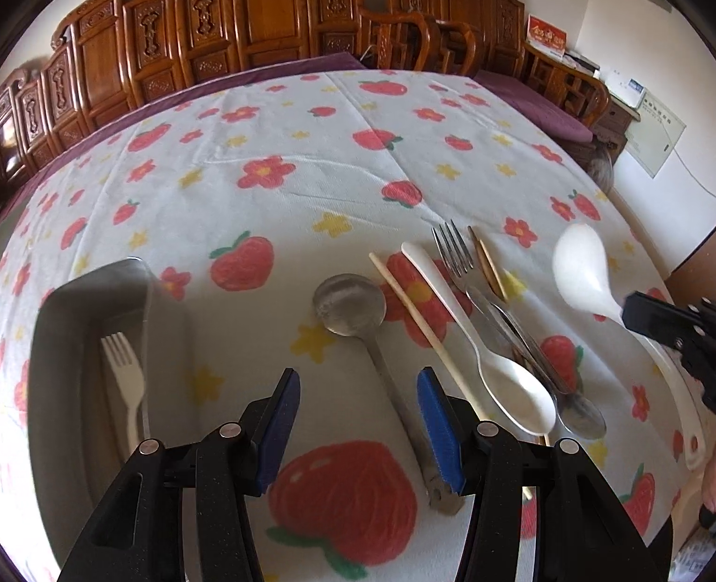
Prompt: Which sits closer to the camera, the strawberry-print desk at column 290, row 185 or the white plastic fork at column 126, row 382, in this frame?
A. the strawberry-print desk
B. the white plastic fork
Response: B

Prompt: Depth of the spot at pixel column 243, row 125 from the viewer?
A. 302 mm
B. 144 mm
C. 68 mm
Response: A

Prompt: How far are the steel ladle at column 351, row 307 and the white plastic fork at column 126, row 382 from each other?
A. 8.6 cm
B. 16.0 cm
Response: B

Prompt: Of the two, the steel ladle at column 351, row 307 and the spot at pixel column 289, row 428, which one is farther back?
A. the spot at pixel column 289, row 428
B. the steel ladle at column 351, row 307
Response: B

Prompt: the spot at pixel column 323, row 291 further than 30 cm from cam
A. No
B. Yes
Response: A

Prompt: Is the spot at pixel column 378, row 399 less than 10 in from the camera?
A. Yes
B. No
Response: A

